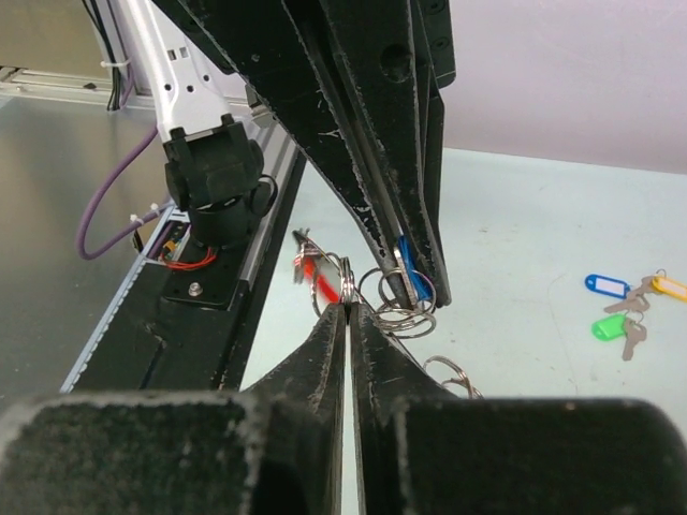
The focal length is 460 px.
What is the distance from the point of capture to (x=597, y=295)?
1.655ft

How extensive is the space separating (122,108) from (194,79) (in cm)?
39.8

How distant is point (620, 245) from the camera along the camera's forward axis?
1.837ft

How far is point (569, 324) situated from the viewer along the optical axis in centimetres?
47.8

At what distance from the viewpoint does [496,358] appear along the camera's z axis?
44.7 centimetres

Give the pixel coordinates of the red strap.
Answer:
(319, 281)

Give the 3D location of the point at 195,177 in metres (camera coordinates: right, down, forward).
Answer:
(-0.135, -0.073, 0.423)

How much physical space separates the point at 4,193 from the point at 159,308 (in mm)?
301

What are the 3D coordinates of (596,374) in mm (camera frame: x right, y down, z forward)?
(244, 113, 439)

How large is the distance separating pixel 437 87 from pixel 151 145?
0.596m

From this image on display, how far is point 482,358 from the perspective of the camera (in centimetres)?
44.6

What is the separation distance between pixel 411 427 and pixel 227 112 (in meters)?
0.431

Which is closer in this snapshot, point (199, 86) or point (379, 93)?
point (379, 93)

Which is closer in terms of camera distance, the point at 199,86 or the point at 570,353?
the point at 199,86

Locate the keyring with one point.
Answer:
(347, 281)

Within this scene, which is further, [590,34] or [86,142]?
[86,142]

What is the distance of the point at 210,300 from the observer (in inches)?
18.49

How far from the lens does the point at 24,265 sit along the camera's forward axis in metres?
0.505

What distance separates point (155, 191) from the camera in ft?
1.959
